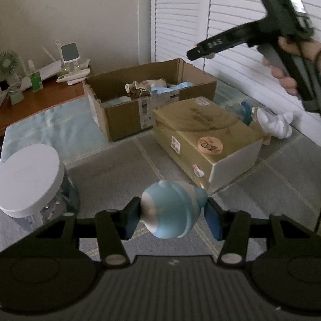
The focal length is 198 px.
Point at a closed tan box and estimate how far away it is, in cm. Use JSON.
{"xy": [202, 135], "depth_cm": 23.3}
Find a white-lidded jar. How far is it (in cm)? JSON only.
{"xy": [27, 178], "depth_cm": 16.8}
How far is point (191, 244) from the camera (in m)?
0.199
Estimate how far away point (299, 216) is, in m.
0.216
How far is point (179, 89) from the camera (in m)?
0.350
